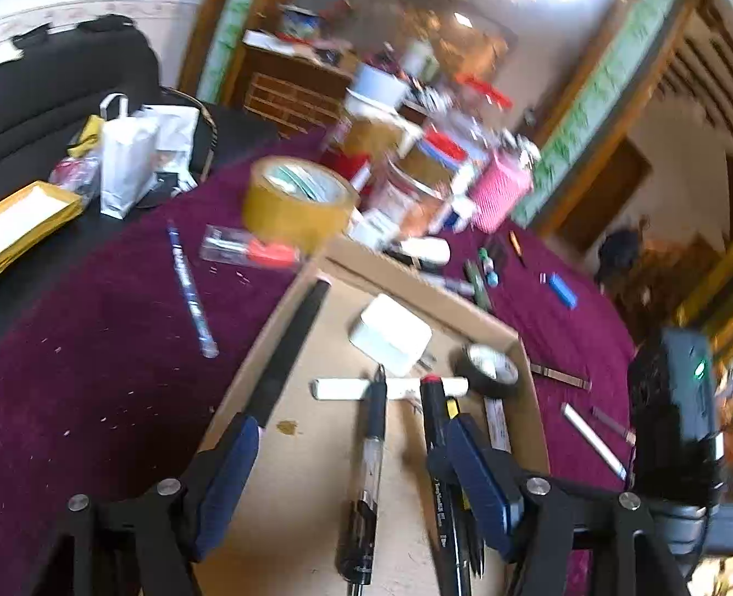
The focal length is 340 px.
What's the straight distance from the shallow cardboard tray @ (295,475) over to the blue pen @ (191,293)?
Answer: 13.9 centimetres
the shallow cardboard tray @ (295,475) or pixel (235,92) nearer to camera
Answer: The shallow cardboard tray @ (295,475)
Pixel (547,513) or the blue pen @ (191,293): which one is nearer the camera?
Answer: Pixel (547,513)
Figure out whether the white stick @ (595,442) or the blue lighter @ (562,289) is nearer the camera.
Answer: The white stick
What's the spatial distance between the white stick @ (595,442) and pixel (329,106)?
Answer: 129.5 centimetres
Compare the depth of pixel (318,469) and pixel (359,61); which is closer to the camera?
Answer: Pixel (318,469)
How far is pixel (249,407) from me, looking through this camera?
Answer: 16.4 centimetres
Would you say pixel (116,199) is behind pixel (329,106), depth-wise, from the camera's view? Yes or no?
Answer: No
